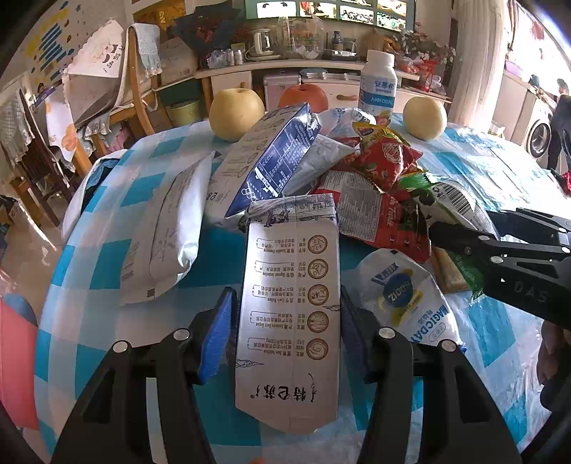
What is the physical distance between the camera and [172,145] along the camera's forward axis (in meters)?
0.301

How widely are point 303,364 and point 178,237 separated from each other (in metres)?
0.098

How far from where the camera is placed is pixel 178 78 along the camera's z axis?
101.1cm

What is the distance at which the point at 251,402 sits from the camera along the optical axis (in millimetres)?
81

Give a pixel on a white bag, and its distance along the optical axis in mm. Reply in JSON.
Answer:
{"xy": [171, 228], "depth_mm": 128}

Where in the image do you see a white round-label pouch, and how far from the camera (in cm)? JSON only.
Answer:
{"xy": [410, 300], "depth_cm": 11.7}

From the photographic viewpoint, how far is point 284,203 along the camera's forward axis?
5.33 inches

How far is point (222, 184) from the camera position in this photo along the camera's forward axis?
0.150 metres

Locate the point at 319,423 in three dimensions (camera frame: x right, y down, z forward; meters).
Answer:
(0.014, 0.083, 0.070)

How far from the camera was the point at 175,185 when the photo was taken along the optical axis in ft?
0.527

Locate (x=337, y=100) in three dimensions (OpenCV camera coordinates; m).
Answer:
(0.312, -0.848, 1.159)

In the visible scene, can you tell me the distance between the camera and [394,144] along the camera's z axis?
176 mm

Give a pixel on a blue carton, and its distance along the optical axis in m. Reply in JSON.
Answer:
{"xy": [275, 161], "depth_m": 0.151}

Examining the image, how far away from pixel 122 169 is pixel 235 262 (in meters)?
0.286

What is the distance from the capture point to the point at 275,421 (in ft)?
0.245

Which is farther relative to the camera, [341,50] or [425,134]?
[341,50]

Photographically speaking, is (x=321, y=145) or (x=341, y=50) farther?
(x=341, y=50)

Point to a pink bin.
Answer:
(14,357)

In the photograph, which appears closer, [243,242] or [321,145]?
[243,242]

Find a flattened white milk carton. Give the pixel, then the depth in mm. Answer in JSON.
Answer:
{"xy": [289, 307], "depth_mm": 104}

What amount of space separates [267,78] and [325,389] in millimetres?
1351

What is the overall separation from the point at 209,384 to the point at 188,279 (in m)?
0.080
